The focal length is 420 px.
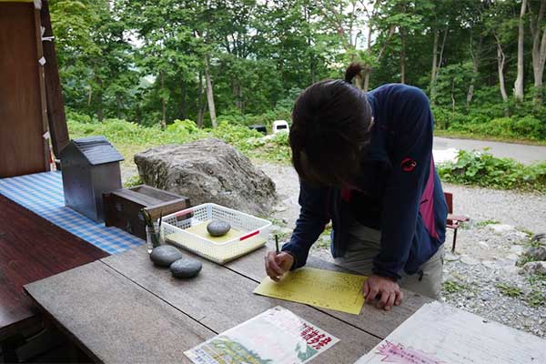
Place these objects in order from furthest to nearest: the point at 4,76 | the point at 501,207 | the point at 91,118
the point at 91,118
the point at 501,207
the point at 4,76

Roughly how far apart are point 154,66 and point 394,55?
19.8 feet

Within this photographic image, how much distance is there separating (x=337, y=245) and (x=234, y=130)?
7.05m

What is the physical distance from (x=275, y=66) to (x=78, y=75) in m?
5.19

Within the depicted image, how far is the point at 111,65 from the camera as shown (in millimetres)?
10797

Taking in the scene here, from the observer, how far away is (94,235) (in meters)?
1.55

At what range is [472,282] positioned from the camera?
254 cm

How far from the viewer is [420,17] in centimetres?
902

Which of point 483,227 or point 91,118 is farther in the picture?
point 91,118

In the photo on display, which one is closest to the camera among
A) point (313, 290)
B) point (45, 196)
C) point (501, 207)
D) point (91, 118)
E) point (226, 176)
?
point (313, 290)

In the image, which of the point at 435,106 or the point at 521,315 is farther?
the point at 435,106

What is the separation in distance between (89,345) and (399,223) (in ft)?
2.27

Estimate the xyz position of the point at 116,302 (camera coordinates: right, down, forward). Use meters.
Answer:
(-0.36, 0.28, 0.96)

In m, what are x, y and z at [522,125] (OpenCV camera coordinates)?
(5.21, -1.19, 8.67)

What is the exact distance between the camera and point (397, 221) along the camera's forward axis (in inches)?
37.4

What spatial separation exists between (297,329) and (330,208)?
1.16ft

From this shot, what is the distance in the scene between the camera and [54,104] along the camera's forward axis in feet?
9.31

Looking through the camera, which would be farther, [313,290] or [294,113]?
[313,290]

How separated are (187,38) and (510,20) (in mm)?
7527

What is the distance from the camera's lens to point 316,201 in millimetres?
1089

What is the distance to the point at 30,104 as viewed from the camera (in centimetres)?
277

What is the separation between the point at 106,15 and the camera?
10.4 metres

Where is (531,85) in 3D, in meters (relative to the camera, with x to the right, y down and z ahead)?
(5.89, -2.18, 9.46)
